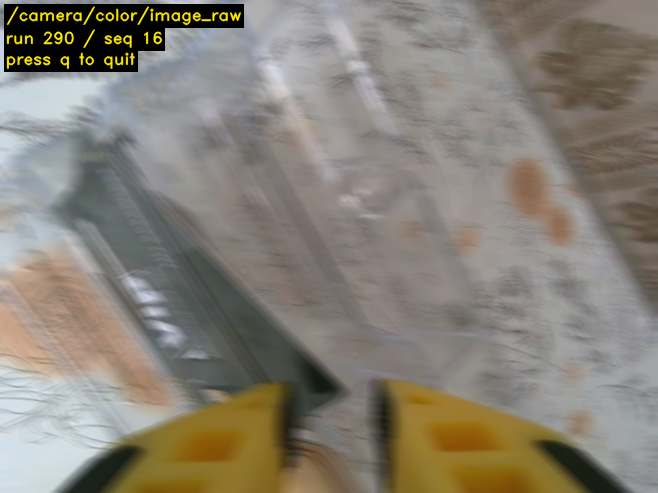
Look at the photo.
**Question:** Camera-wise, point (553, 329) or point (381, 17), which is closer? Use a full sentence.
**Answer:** Of point (553, 329) and point (381, 17), the camera is closer to point (381, 17).

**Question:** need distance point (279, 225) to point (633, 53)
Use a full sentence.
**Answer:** In the real scene, point (279, 225) and point (633, 53) are separated by 25 cm, point to point.

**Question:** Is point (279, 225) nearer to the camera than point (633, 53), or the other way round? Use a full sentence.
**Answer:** Comparing point (633, 53) and point (279, 225), the smaller distance from the camera belongs to point (279, 225).

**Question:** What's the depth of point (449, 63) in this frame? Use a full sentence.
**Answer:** By my estimate, point (449, 63) is 24 cm from the camera.

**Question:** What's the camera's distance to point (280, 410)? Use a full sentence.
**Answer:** From the viewpoint of this photo, point (280, 410) is 8 cm away.

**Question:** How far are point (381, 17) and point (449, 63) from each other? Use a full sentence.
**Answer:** The distance from point (381, 17) to point (449, 63) is 5 cm.

